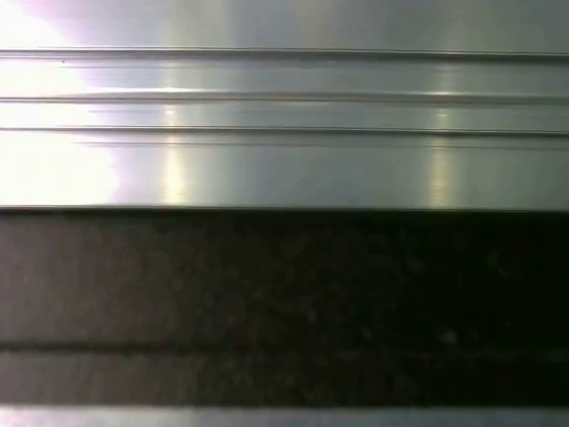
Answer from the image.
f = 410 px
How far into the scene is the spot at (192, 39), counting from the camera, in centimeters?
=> Maybe 20.4 centimeters.
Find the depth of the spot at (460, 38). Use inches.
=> Approximately 8.0 inches.
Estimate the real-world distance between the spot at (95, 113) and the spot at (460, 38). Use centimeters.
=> Looks like 18.9 centimeters.
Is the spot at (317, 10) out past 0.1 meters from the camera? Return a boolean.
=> True
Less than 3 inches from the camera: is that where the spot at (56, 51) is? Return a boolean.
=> False
